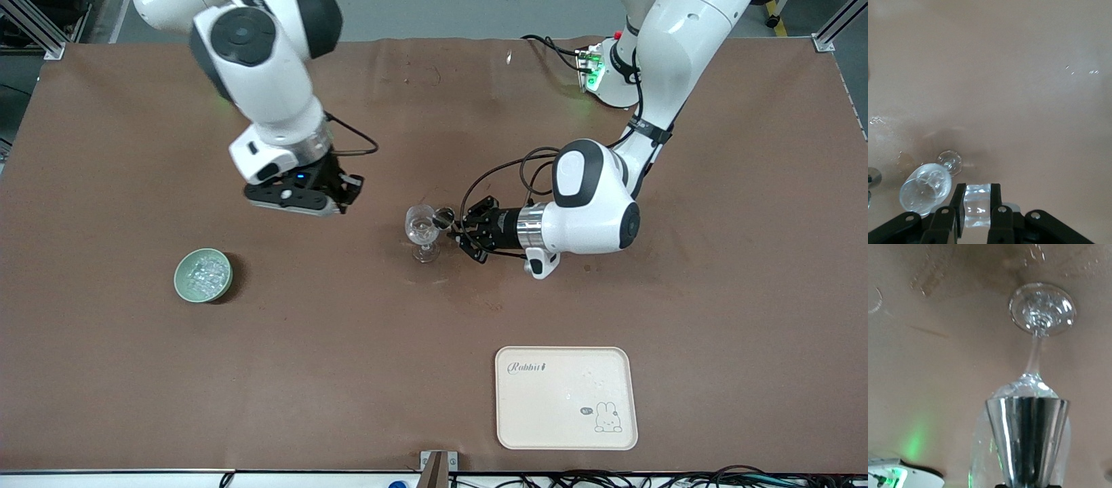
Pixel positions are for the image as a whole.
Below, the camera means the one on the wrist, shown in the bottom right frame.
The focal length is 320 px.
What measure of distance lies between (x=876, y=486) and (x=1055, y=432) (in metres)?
0.81

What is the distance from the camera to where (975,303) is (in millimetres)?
342

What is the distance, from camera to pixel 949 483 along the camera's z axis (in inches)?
36.27

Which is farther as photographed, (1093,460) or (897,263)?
(1093,460)

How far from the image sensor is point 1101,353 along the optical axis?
1.181ft

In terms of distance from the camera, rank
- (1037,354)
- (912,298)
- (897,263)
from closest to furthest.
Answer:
(897,263), (912,298), (1037,354)

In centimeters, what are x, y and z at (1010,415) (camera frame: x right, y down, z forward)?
(0.9, 2.2, 14.0)

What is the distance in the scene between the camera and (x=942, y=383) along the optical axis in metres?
0.48

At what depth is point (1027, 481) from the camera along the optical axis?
13.5 cm

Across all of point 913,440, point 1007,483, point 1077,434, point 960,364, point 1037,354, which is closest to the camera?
point 1007,483

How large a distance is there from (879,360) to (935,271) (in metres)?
0.19

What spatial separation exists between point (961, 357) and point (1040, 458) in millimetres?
297

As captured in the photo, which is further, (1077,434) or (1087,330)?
(1077,434)

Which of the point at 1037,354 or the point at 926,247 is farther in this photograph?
the point at 1037,354

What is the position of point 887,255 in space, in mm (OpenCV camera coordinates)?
(-91, -99, 320)

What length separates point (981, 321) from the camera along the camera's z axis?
1.186ft

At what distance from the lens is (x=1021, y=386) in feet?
0.95

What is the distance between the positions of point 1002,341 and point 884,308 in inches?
5.18

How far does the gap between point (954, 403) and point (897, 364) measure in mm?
108

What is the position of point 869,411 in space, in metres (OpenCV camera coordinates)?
(-0.209, 0.082, 0.603)

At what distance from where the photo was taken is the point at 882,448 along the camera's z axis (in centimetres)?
75.8

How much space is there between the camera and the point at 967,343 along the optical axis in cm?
39.7

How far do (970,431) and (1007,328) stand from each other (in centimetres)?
29.9
